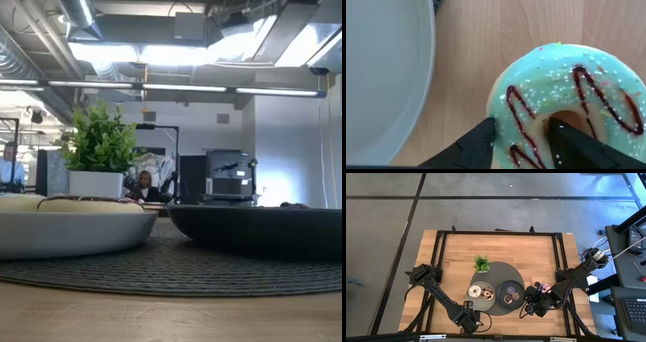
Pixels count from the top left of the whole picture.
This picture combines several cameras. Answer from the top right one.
Relative to the gripper's fingertips, the green-iced donut near (573, 117) is positioned 2.6 cm to the right, 1.2 cm up and 1.3 cm back.
